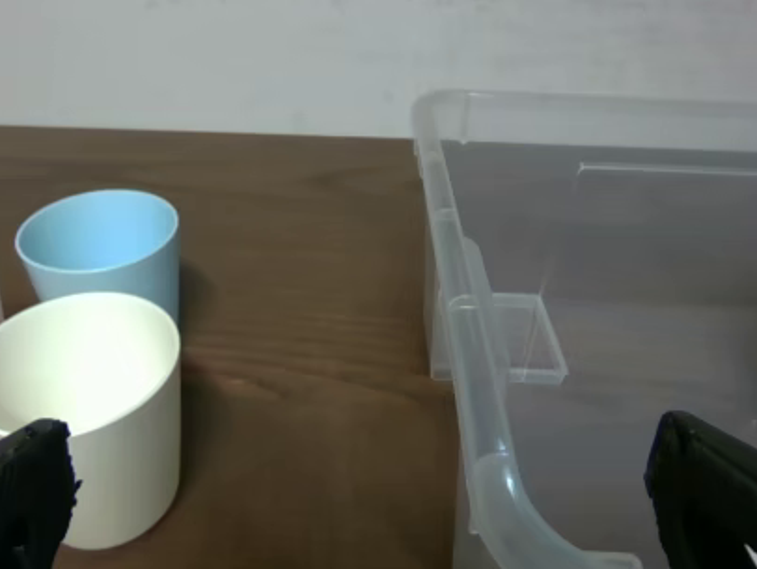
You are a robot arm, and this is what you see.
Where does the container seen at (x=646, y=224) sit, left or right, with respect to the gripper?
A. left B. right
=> B. right
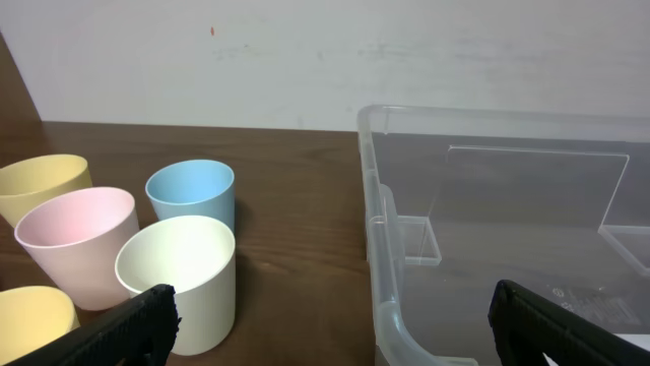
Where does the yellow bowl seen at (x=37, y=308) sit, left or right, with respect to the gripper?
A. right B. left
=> B. left
